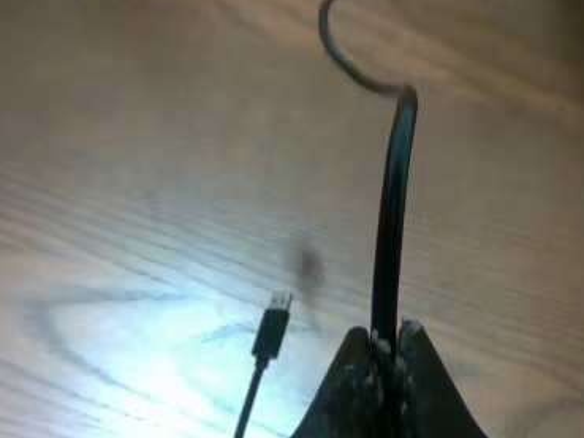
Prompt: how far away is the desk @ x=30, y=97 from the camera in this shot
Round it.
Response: 36cm

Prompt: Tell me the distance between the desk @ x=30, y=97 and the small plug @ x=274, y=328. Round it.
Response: 22cm

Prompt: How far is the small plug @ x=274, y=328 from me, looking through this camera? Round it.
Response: 35cm

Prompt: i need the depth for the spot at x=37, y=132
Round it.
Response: 36cm

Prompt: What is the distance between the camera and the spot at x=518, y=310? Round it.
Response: 34cm

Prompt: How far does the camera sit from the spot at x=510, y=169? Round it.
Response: 34cm

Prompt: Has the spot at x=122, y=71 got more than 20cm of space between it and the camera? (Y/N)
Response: Y

